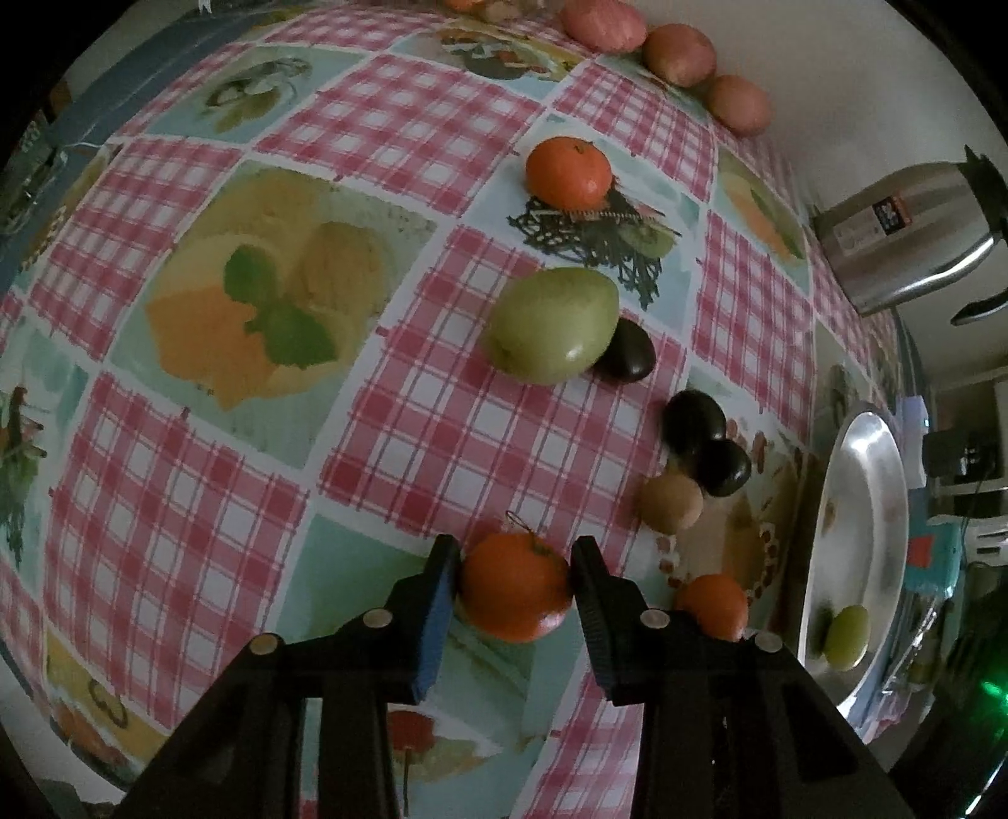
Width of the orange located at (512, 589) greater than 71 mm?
No.
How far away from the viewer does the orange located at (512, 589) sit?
About 104 mm.
